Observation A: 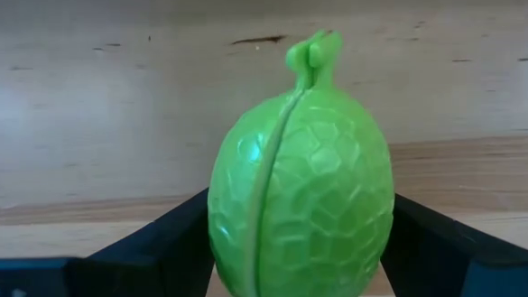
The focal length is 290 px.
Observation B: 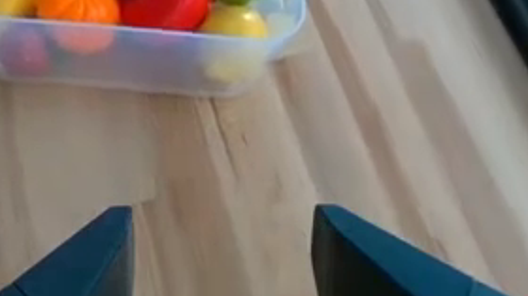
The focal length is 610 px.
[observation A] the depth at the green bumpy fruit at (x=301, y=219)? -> 6.7 cm
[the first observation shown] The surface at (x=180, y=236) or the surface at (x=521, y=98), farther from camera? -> the surface at (x=521, y=98)
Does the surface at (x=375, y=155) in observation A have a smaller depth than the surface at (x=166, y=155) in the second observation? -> yes
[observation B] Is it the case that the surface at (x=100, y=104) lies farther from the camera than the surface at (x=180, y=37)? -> yes
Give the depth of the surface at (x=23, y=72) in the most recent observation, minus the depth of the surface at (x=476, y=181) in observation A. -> 23.5 cm
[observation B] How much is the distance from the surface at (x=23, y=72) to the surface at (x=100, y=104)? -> 5.1 cm
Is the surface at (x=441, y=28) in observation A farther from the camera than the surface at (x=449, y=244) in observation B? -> no
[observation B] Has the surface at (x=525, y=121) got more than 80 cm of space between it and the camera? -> no
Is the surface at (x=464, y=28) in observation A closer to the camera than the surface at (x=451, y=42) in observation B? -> yes
